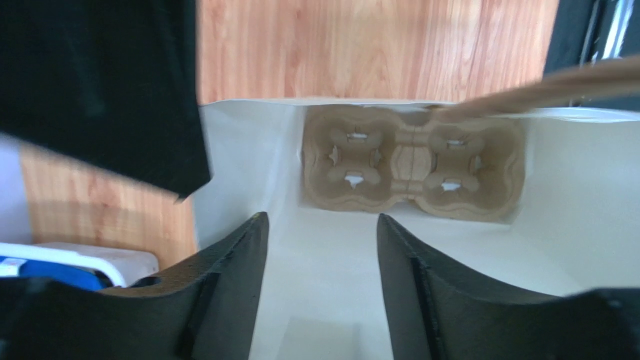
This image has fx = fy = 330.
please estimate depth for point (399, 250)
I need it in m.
Its depth is about 0.105 metres.
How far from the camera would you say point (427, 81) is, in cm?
About 35.0 centimetres.
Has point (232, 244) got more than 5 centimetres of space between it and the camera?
Yes
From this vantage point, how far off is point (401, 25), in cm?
Approximately 34.4 centimetres.
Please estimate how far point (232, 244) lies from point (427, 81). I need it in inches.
The distance is about 12.3 inches.
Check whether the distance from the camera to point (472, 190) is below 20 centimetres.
No
